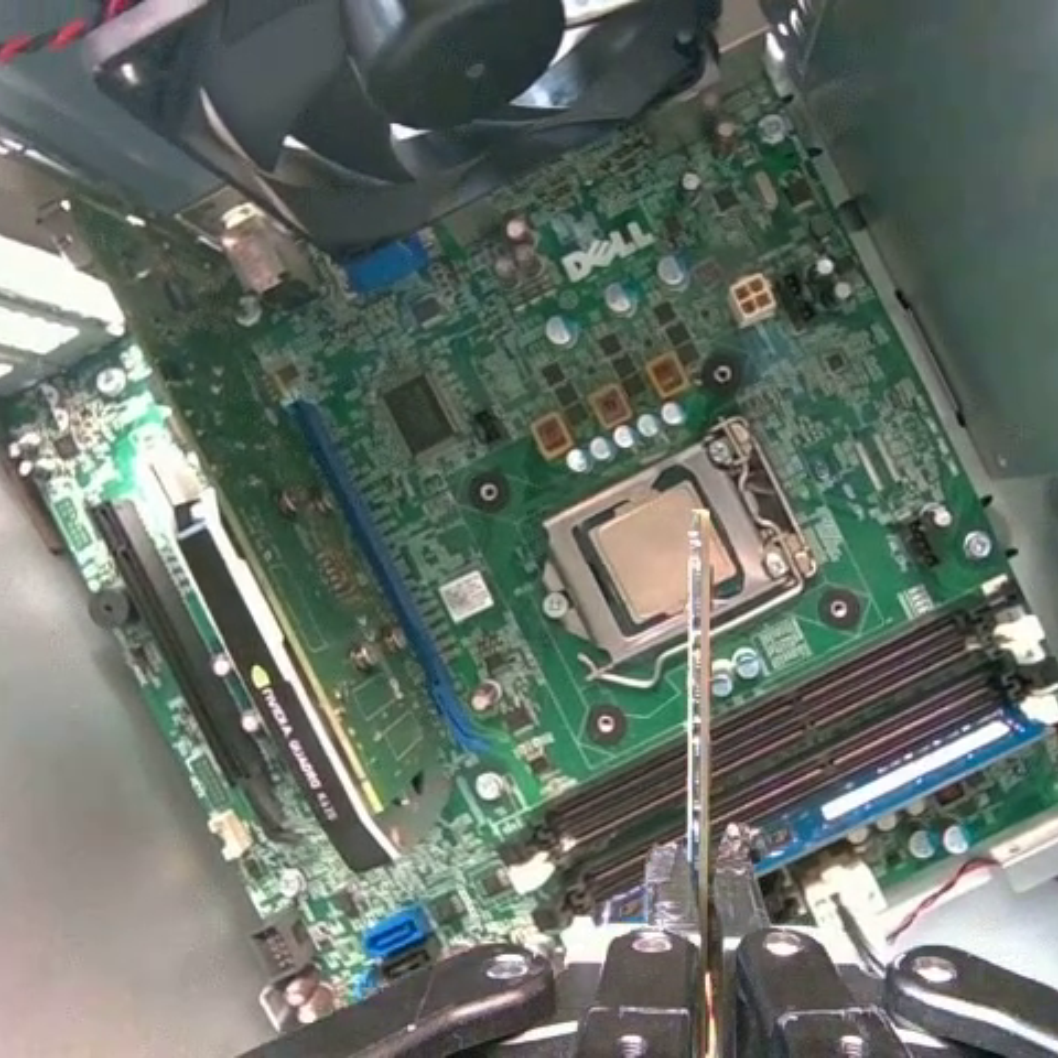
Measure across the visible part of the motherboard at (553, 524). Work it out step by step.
Physical size ≈ 25.0 cm
Opposite edges: (99, 622), (946, 440)
Size in pixels = √((946 − 99)² + (622 − 440)²) = 866 px
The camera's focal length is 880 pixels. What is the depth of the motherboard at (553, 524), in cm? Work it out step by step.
Distance from the camera = focal length × physical size ÷ size in pixels = 880 × 25.0 ÷ 866 = 25.4 cm
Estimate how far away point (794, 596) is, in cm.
25.2
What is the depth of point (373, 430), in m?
0.255
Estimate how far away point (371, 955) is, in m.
0.254
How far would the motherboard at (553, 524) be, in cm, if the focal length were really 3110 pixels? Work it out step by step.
Distance from the camera = focal length × physical size ÷ size in pixels = 3110 × 25.0 ÷ 866 = 89.8 cm
